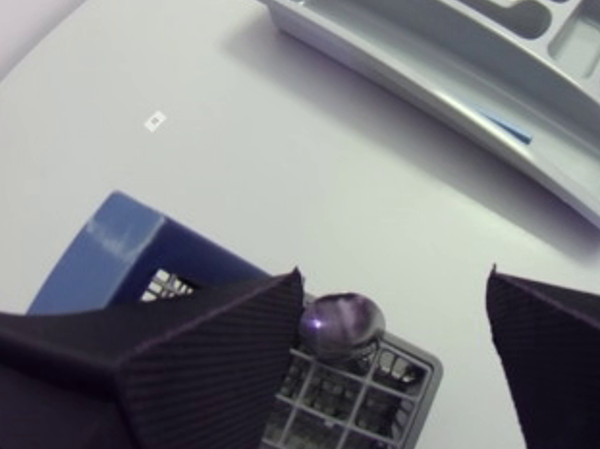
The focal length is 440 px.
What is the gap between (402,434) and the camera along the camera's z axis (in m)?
0.135

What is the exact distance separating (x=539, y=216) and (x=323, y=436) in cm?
22.2

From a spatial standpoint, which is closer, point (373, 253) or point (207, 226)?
point (373, 253)

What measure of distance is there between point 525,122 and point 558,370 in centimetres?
28.8

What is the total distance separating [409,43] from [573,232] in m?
0.210

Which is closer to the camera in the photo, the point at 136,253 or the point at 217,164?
the point at 136,253

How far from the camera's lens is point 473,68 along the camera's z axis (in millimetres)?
319

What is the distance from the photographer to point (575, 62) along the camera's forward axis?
0.300 metres

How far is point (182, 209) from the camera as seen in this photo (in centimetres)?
32.4

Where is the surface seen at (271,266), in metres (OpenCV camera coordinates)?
(-0.020, 0.029, 0.295)

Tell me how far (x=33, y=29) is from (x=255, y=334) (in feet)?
1.850

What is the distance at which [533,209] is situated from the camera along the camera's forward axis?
0.901 feet

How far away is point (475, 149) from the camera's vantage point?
300 mm

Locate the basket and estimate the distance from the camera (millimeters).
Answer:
(354, 424), 139 millimeters

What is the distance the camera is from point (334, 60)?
1.156ft

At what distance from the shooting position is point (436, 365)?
144mm

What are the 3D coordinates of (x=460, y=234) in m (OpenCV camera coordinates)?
(0.106, 0.008, 0.279)
